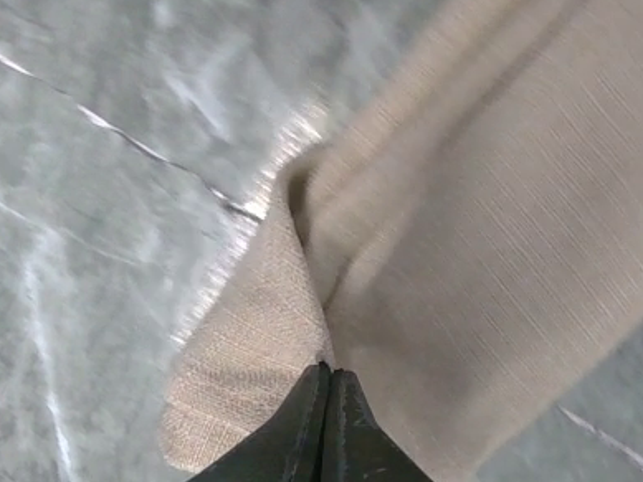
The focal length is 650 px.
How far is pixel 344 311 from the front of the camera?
17.0 cm

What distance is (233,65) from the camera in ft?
0.541

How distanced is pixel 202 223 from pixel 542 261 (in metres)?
0.089

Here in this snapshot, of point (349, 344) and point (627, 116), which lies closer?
point (627, 116)

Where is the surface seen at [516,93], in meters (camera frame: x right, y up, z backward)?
(0.045, 0.034, -0.151)

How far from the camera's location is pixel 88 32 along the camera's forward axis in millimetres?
169

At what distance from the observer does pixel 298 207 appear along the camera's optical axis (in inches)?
6.66

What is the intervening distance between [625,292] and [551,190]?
3.3 centimetres

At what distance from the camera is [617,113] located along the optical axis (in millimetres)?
147

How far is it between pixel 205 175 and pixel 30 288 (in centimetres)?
6.3

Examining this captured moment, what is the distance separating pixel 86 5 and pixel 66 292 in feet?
0.251

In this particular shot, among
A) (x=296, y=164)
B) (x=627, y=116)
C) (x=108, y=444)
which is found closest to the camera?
(x=627, y=116)

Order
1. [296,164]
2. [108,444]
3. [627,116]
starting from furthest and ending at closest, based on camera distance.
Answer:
[108,444], [296,164], [627,116]

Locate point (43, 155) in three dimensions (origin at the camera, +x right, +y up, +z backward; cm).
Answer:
(-7.3, 2.2, -17.8)

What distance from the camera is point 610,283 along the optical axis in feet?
0.514

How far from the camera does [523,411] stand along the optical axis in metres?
0.172

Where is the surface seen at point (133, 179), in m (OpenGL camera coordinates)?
(-0.049, 0.016, -0.176)

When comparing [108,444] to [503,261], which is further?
[108,444]

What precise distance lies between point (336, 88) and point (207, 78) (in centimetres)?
3.2

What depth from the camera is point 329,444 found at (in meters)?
0.094

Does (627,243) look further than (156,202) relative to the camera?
No

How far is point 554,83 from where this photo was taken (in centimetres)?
14.8

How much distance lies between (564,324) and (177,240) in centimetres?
10.4
